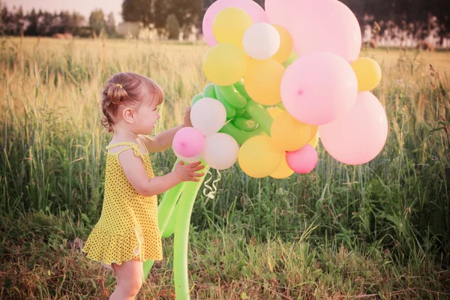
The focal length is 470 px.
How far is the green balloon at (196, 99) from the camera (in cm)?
182.1
